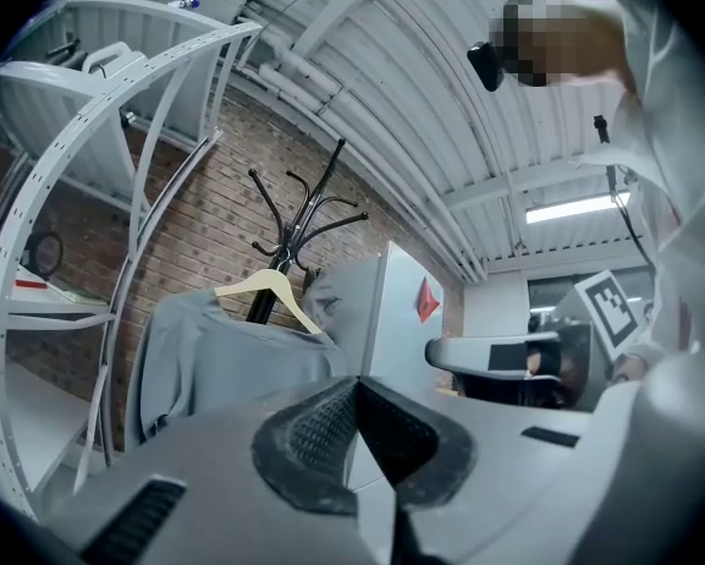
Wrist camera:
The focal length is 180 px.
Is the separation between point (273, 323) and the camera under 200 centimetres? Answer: yes
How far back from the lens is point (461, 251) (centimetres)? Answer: 234.2 centimetres
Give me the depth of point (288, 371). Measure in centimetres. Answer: 35.9 centimetres
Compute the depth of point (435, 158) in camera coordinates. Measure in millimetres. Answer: 1536 millimetres
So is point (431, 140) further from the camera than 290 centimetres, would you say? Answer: no
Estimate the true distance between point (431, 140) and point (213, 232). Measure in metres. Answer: 1.860 metres
